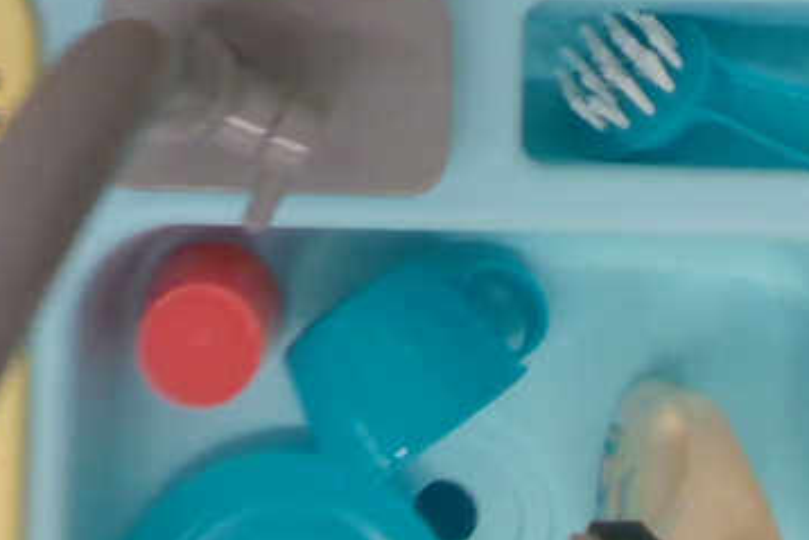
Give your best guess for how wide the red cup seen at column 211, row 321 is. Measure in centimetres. Around 3.1 centimetres.
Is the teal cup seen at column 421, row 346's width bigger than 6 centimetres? No.
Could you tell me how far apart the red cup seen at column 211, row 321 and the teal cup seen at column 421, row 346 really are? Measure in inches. Around 2.1 inches.
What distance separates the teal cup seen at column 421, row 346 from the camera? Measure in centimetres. Around 34.8 centimetres.
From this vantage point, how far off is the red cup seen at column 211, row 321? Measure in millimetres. Around 339 millimetres.
